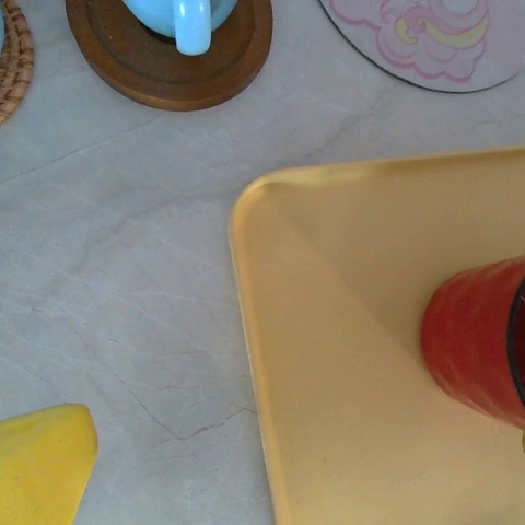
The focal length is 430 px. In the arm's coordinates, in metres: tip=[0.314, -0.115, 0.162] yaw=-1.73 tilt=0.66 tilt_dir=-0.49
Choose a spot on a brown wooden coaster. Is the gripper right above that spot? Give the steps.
Brown wooden coaster: pixel (137, 66)
Where the gripper would land: (243, 374)
Offset right in the picture: about -0.061 m
Offset up in the picture: about 0.162 m
Picture right, in the arm's axes = (cos(yaw), sin(yaw)) = (cos(-1.73), sin(-1.73)) = (-0.159, -0.987)
Picture up, in the arm's axes = (-sin(yaw), cos(yaw)) = (0.987, -0.159)
Move = offset right * picture right + offset up * picture up = -0.061 * (-0.159, -0.987) + 0.162 * (0.987, -0.159) = (0.170, 0.034) m
Goal = tip + move = (0.314, -0.115) + (0.170, 0.034) = (0.484, -0.081) m
Length of the move = sqrt(0.170^2 + 0.034^2) = 0.173 m
Lined up (within 0.02 m)? 0.173 >= 0.02, so no
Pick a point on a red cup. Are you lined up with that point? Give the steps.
Red cup: pixel (476, 339)
Where the gripper would land: (243, 374)
Offset right in the picture: about 0.098 m
Offset up in the picture: about 0.017 m
Picture right, in the arm's axes = (cos(yaw), sin(yaw)) = (cos(-1.73), sin(-1.73)) = (-0.159, -0.987)
Picture up, in the arm's axes = (-sin(yaw), cos(yaw)) = (0.987, -0.159)
Move = offset right * picture right + offset up * picture up = 0.098 * (-0.159, -0.987) + 0.017 * (0.987, -0.159) = (0.001, -0.099) m
Goal = tip + move = (0.314, -0.115) + (0.001, -0.099) = (0.315, -0.214) m
Length of the move = sqrt(0.001^2 + (-0.099)^2) = 0.099 m
Lined up (within 0.02 m)? 0.099 >= 0.02, so no
